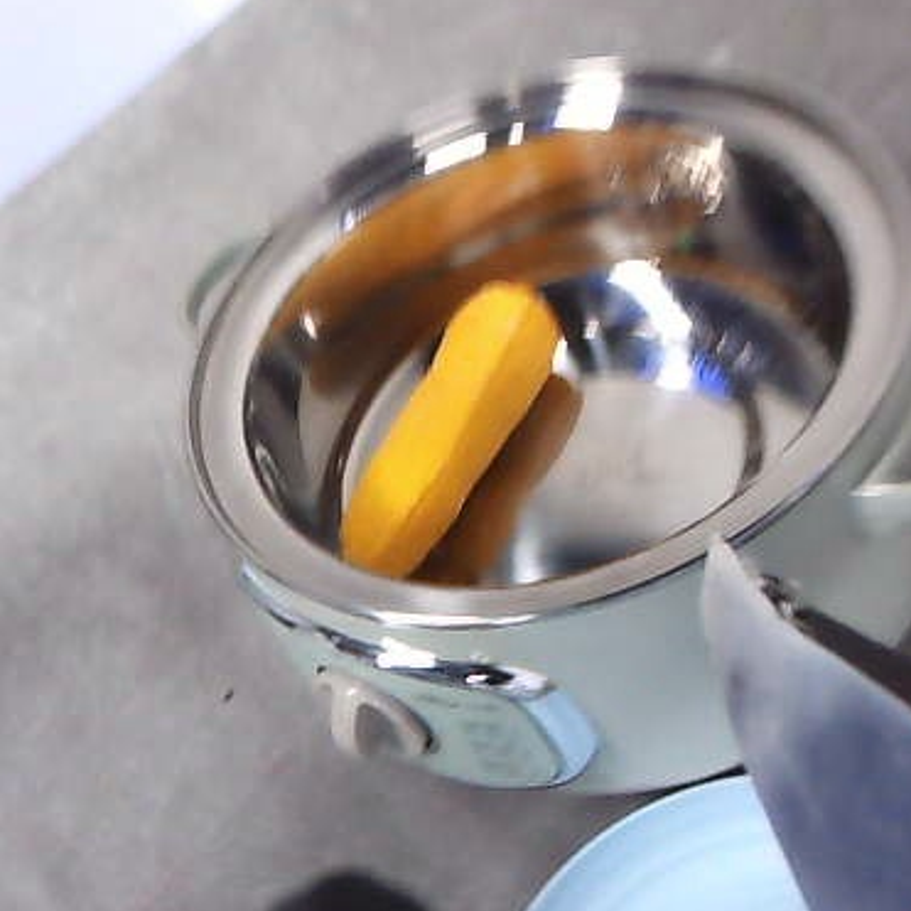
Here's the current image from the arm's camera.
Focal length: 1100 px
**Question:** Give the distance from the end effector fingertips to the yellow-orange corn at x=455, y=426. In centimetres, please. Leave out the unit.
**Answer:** 27.7

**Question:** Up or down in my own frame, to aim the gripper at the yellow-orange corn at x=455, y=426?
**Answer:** down

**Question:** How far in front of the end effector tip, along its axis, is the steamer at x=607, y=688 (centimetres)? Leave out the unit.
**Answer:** 13.8

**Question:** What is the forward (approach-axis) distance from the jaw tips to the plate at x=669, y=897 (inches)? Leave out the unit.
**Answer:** 5.8

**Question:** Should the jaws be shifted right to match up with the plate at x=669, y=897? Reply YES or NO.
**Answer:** YES

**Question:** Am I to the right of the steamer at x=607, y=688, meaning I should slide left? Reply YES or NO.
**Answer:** NO

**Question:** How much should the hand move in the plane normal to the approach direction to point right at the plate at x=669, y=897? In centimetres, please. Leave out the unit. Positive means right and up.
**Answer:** [10.5, -20.2]

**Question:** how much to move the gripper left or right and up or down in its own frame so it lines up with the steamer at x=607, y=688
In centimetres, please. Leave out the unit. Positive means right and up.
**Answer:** [7.6, -11.8]

